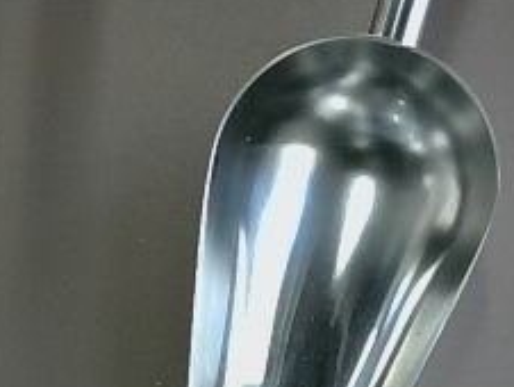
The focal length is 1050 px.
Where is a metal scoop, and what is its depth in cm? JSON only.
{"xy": [351, 174], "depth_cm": 36.9}
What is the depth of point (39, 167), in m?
0.398
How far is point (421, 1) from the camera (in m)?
0.357
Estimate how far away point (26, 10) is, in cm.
41.4
